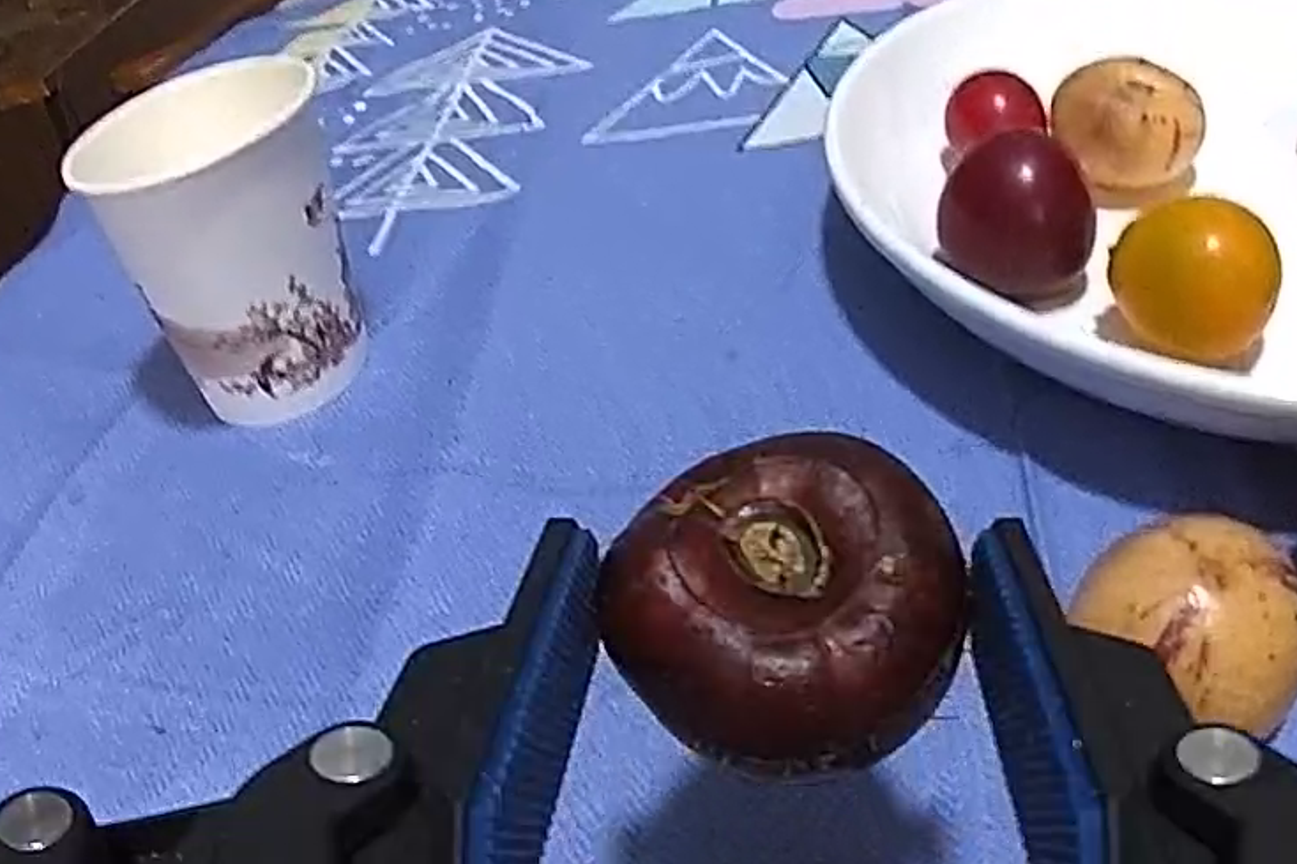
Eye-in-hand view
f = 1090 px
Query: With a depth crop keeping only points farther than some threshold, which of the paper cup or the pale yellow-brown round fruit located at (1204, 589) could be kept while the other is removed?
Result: The paper cup.
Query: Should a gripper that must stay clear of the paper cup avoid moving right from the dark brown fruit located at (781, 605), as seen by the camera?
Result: No.
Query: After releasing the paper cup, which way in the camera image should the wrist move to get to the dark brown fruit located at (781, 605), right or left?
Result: Right.
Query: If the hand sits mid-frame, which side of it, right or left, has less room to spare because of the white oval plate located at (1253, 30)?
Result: Right.
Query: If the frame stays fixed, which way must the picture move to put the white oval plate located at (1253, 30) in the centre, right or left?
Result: Left.
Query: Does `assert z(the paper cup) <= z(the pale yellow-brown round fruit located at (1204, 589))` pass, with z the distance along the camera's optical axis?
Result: No.
